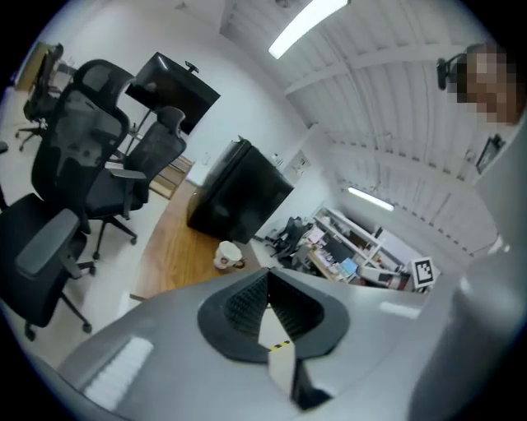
- Find the true width of the white cup. Roughly is fine. Answer in a sentence.
- The white cup is approximately 106 mm in width.
- camera to the white cup distance pls
Roughly is fine. Answer in a sentence.
- The distance from the camera to the white cup comes out to 452 mm.
